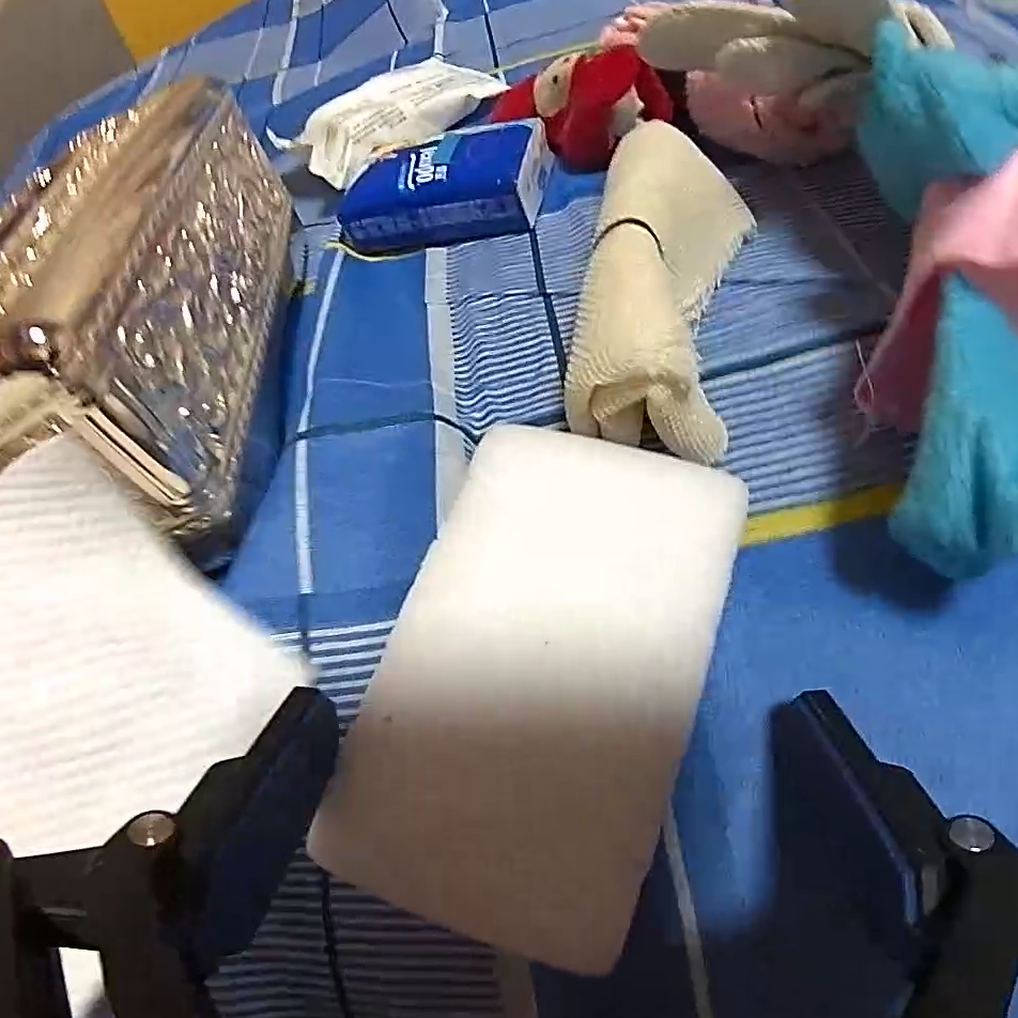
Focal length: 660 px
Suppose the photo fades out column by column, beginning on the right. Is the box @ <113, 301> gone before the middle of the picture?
no

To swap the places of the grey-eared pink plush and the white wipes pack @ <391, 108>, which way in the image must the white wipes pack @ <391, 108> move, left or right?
right

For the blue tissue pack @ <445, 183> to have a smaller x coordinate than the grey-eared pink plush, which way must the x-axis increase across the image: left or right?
right

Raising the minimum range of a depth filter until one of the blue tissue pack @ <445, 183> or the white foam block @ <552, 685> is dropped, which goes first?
the white foam block

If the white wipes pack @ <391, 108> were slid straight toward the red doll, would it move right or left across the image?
right

